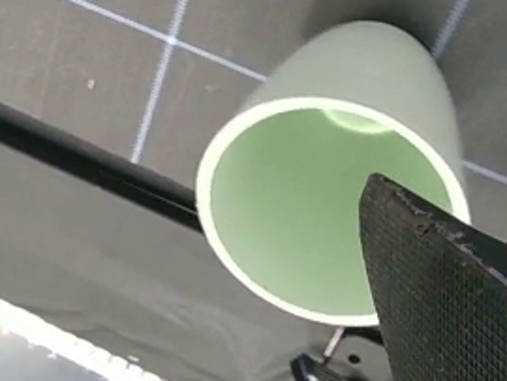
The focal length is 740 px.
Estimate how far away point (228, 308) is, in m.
0.378
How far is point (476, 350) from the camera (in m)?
0.093
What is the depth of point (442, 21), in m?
0.283
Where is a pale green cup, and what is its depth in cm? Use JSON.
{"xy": [357, 106], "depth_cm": 19.7}
